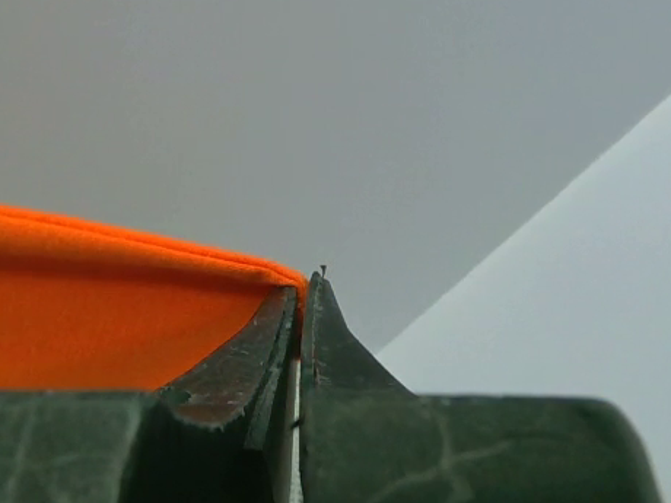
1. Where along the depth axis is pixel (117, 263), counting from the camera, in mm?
122 mm.
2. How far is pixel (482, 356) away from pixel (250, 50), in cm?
37.4 cm.
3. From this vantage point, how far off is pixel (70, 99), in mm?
492 mm.
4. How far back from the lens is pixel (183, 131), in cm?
51.8 cm.
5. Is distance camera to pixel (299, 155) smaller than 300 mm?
No.
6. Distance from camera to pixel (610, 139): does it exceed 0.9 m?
No.
